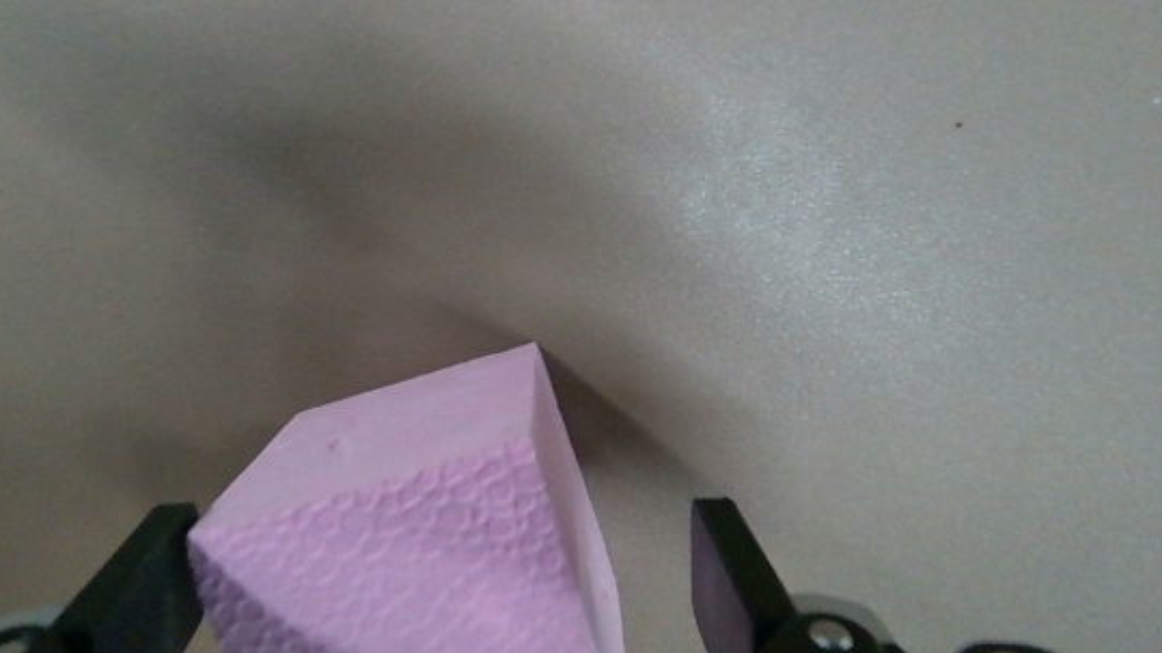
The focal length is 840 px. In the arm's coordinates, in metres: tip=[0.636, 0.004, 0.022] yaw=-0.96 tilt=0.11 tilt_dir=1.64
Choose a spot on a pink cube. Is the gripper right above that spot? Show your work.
Pink cube: pixel (423, 563)
Where the gripper would land: (448, 513)
Error right in the picture ≈ 0.002 m
Error up in the picture ≈ 0.008 m, after correcting for the viewing angle (in raw pixels, the point is below the landing spot)
Picture right, in the arm's axes = (cos(yaw), sin(yaw)) = (cos(-0.96), sin(-0.96)) = (0.574, -0.819)
Picture up, in the arm's axes = (-sin(yaw), cos(yaw)) = (0.819, 0.574)
Move = error right × picture right + error up × picture up = 0.002 × (0.574, -0.819) + 0.008 × (0.819, 0.574) = (0.008, 0.003) m
Goal = tip + move = (0.636, 0.004) + (0.008, 0.003) = (0.644, 0.007) m
Distance to move = √(0.008² + 0.003²) = 0.009 m
Lined up (within 0.02 m)? 0.009 < 0.02, so yes
